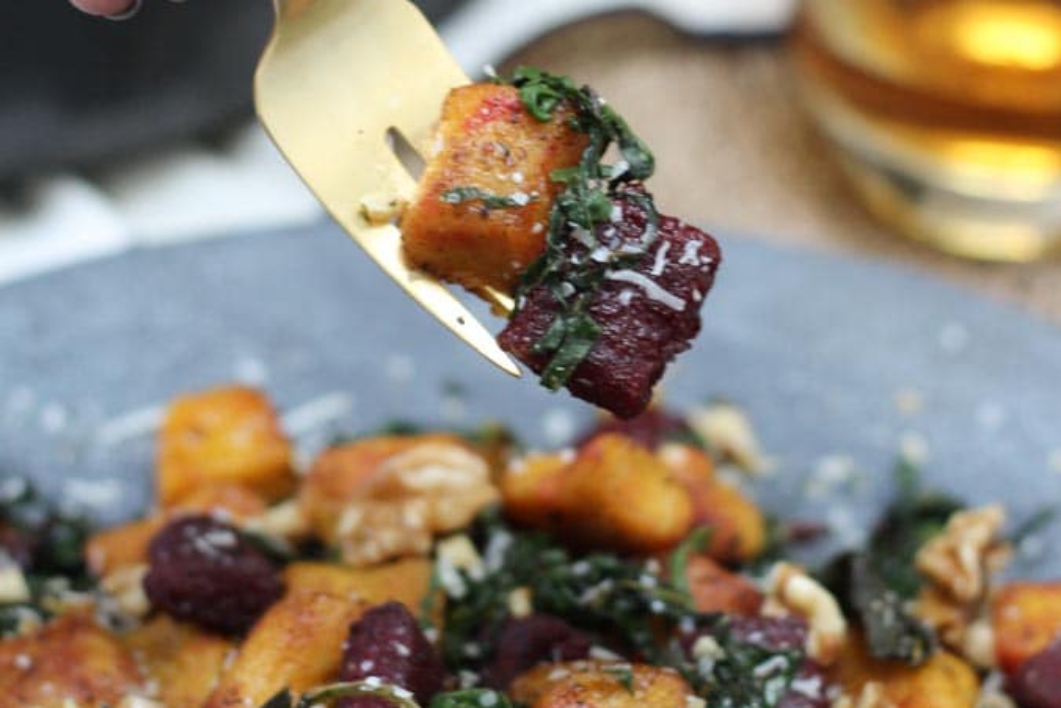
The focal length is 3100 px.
Camera distance of the orange sweet potato gnocchi near column 485, row 178? [inches]
Answer: 15.8 inches
I need the depth offset of the spot at column 865, row 126 relative to the spot at column 383, row 518, please. [inches]
Answer: 5.5 inches
Tell me the distance from the viewpoint to the walnut piece near column 413, row 501. [inches]
Answer: 19.1 inches
